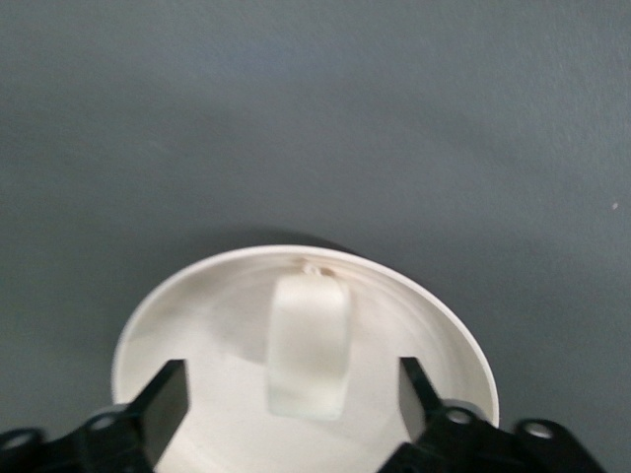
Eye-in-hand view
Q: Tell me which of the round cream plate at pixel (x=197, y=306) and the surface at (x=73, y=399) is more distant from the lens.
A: The surface at (x=73, y=399).
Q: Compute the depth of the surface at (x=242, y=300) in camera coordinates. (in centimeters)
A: 20.3 cm.
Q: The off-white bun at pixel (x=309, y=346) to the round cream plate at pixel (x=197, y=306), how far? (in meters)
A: 0.065 m.
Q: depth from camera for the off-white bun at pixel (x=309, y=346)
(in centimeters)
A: 18.1 cm.
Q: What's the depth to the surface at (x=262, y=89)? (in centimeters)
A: 17.1 cm.
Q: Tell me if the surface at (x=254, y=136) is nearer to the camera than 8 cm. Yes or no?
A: No.
